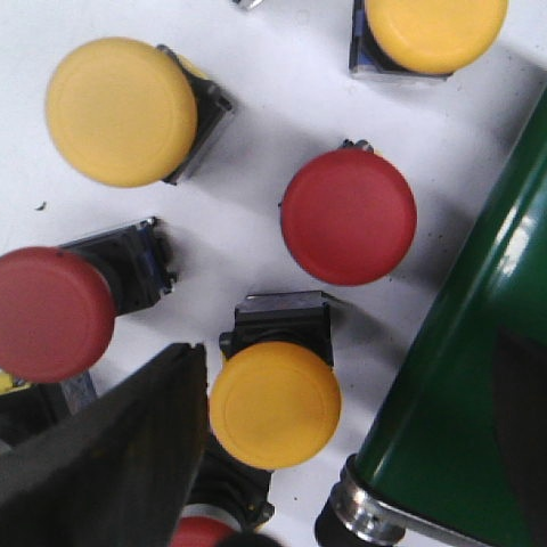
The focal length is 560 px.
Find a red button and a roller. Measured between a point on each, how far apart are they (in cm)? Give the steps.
Red button: at (349, 218), depth ~ 15.3 cm
Roller: at (375, 519), depth ~ 17.5 cm
Difference in the image plane ~ 9.3 cm
Depth difference = 17.5 - 15.3 = 2.2 cm
Distance = sqrt(difference in the image plane**2 + depth difference**2) = sqrt(9.3**2 + 2.2**2) = 9.6 cm
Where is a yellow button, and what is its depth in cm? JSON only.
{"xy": [275, 403], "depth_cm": 16.2}
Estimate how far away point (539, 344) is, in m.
0.112
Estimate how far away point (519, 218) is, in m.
0.165
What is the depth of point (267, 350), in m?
0.162
